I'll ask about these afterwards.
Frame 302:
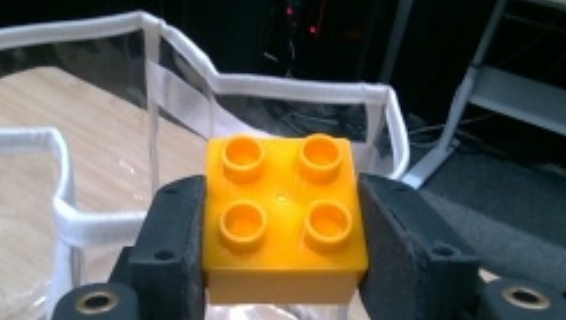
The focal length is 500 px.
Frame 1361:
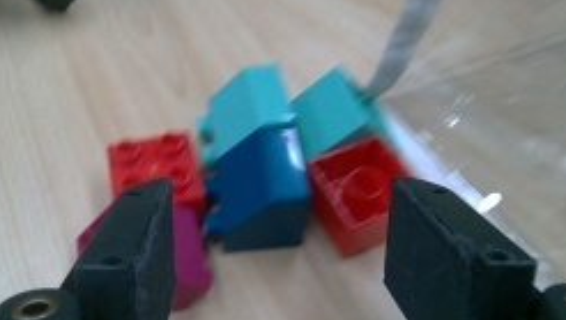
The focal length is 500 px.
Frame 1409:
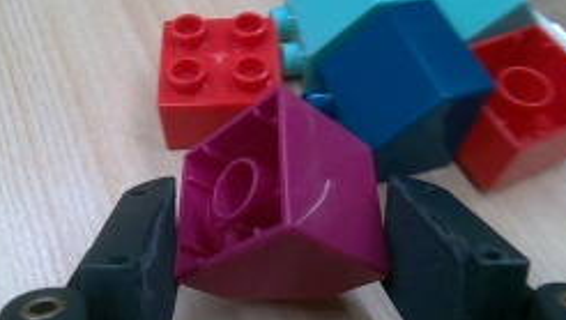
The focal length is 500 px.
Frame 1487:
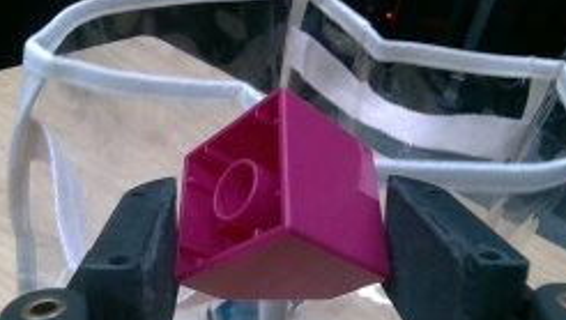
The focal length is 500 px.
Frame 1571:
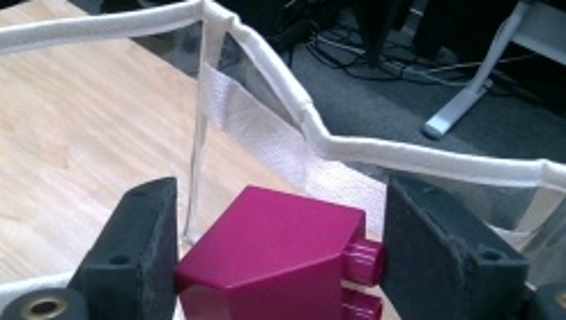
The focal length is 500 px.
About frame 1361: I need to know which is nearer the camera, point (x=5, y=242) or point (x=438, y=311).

point (x=438, y=311)

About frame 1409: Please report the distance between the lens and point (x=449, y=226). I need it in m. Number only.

0.08

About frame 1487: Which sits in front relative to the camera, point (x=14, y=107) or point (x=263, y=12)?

point (x=263, y=12)

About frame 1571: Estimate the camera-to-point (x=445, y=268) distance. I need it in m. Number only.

0.08

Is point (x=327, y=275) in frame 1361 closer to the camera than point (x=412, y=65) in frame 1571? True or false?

True

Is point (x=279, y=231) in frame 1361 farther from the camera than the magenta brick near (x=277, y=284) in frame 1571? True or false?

True

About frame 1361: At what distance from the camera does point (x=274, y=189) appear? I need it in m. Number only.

0.16

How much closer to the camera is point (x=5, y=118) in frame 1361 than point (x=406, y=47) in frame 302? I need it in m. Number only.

1.88

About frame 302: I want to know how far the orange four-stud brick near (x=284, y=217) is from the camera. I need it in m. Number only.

0.10

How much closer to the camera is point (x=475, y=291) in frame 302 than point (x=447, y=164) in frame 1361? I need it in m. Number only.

0.14

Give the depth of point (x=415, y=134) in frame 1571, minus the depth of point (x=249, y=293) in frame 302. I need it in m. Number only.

1.58

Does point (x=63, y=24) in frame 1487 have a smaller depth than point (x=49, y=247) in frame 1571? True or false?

True

